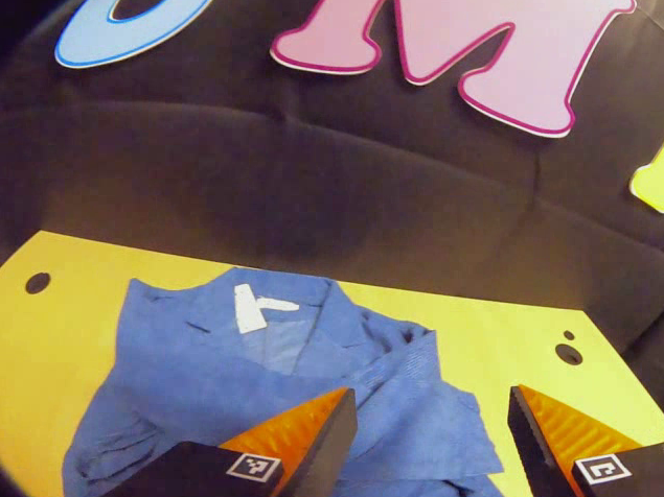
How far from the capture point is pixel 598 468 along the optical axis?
0.043 metres

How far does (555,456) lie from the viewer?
0.191ft

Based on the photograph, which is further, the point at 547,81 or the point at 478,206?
the point at 478,206

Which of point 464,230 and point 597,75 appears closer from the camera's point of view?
point 597,75

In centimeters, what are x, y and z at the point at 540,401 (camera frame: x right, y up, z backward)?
(7.3, -6.5, -9.3)

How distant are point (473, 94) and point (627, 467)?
14.29 inches

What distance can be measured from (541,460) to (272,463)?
0.076 m

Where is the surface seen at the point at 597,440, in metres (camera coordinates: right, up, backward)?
(0.073, -0.064, -0.058)

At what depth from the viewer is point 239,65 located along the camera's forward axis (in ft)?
0.965

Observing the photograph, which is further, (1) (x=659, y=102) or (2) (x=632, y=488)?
(1) (x=659, y=102)

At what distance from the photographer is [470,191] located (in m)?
0.367

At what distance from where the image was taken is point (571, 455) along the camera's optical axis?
0.056m

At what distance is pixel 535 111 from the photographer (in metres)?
0.288

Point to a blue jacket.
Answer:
(406, 417)

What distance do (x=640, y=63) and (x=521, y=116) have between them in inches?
7.37

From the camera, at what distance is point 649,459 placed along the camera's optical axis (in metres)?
0.036

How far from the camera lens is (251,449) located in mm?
84
